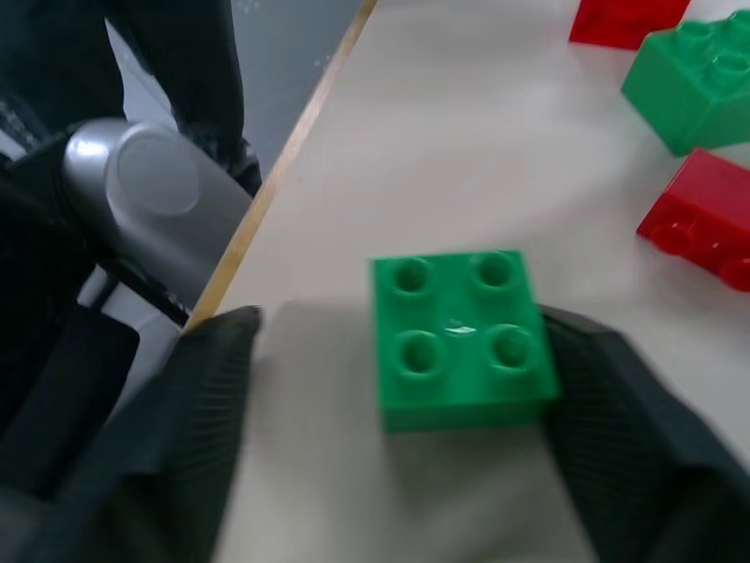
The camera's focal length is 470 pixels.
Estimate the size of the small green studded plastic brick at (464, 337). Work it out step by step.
Actual span ~ 3.2 cm
Opposite edges: (459, 254), (471, 426)
Span in the image = sqrt((471 - 459)**2 + (426 - 254)**2) = 172 px
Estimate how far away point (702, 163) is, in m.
0.11
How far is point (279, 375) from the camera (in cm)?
10.0
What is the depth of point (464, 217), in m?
0.12
